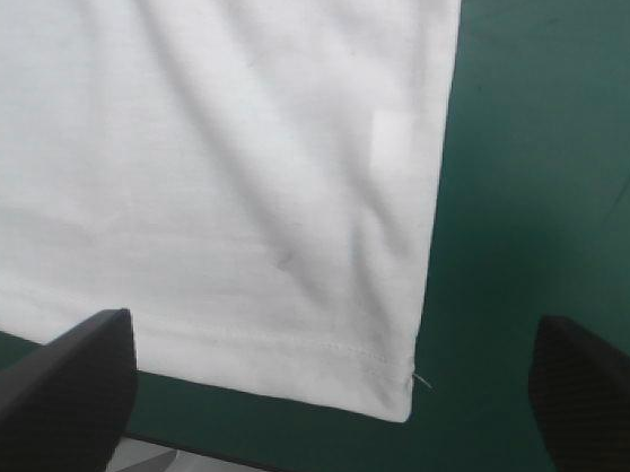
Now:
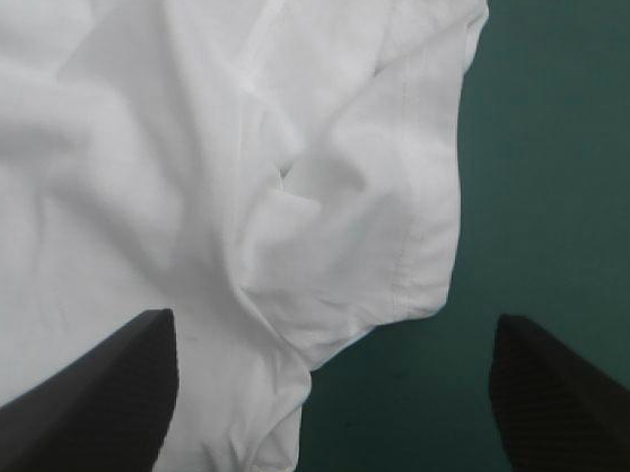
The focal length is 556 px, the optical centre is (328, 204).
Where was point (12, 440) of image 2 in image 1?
on the gripper
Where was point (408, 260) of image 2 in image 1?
out of view
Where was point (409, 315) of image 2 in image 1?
out of view
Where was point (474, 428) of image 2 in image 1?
out of view
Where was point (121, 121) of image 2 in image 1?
out of view
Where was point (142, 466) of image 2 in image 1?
on the gripper
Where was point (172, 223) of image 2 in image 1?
out of view
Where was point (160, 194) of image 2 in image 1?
out of view
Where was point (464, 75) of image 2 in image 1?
out of view
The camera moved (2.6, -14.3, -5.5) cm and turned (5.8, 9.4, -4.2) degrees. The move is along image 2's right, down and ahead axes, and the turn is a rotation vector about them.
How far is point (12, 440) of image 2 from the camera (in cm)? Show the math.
In image 1: it moves with the camera, so can't triangulate
Depth by eye ≈ 7.2 cm
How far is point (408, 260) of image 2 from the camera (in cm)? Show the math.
In image 1: out of view, so can't triangulate
Depth by eye ≈ 22.7 cm
